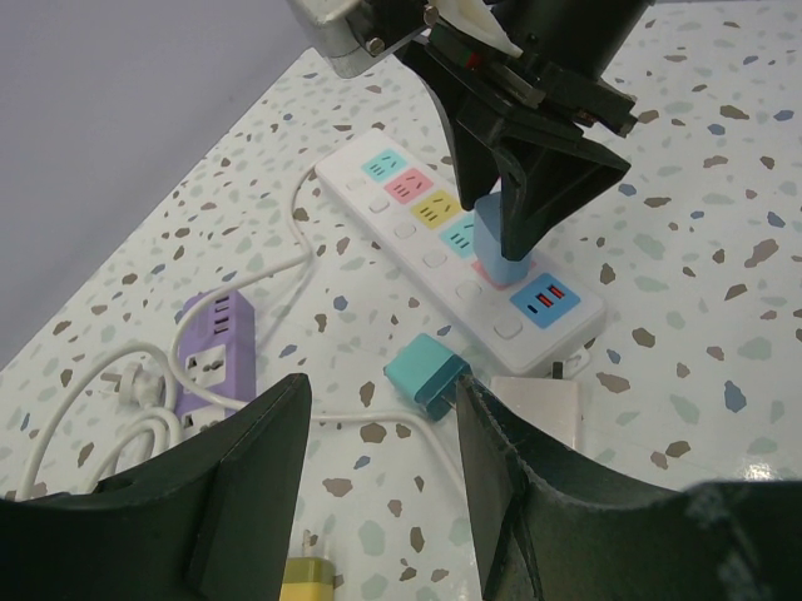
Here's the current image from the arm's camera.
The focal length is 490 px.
Moving straight along its axis, the tool tip reaches the level of the white power strip at pixel (533, 322) after 12 cm.
Lining my fingers up with the blue plug at pixel (424, 369) takes a sideways move of 2 cm to the right.
The remaining forward travel before the fingers are even with the blue plug at pixel (424, 369) is 10 cm.
The white power strip at pixel (533, 322) is positioned to the gripper's right.
